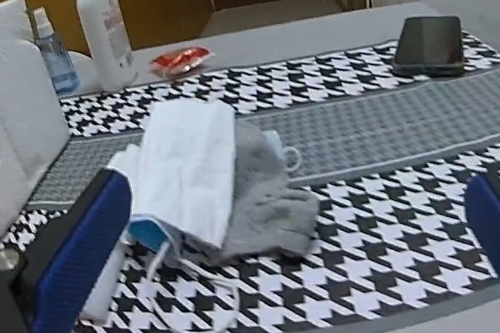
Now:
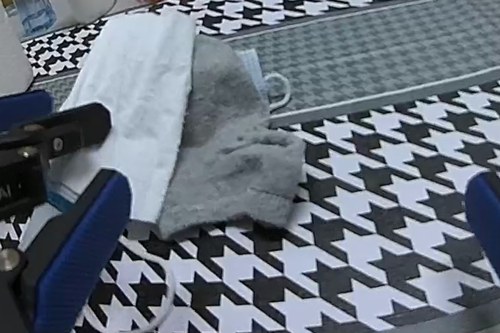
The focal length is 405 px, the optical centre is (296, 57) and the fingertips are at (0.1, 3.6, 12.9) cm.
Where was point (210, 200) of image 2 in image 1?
[250, 237]
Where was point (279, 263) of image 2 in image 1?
[299, 279]
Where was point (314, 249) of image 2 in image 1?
[323, 270]
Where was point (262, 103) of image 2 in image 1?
[285, 170]
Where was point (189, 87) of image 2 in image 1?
[235, 155]
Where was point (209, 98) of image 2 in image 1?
[244, 166]
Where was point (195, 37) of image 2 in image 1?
[235, 120]
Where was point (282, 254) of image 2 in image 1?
[301, 273]
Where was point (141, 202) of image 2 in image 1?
[209, 233]
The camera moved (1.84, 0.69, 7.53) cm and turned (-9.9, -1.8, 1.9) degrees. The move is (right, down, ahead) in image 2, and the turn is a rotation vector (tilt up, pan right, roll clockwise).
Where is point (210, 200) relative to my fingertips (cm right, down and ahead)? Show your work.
Match in image 1: (250, 237)
Lens distortion: significant, but it mostly cancels in the depth
Without the rotation = (250, 237) rotated by (9.9, 1.8, -1.9) degrees = (270, 159)
Disparity in x = 270 - 210 = 60 px
Pixels from centre = 270 - 296 = -26 px
Depth = (focal length × move right - pixels from centre × move ahead) / disparity = (405 × 1.84 - (-26) × 7.53) / 60 = (745.2 - (-195.78)) / 60 = 940.98 / 60 = 15.7 cm
Right of the camera ≈ -3.5 cm
Down from the camera ≈ 5.9 cm
Offset = (right, down, depth) - fingertips = (-3.5, 5.9, 15.7) - (0.1, 3.6, 12.9) = (-3.6, 2.3, 2.8) cm
If I closed now, would that point be between the fingertips? no
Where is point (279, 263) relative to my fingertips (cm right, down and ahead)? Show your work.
Match in image 1: (299, 279)
Lens distortion: too large to triangulate
Estimated depth ≈ 14.1 cm
Right of the camera ≈ -0.6 cm
Down from the camera ≈ 7.9 cm
Offset = (right, down, depth) - fingertips = (-0.6, 7.9, 14.1) - (0.1, 3.6, 12.9) = (-0.7, 4.3, 1.2) cm
If I closed now, would that point be between the fingertips? no
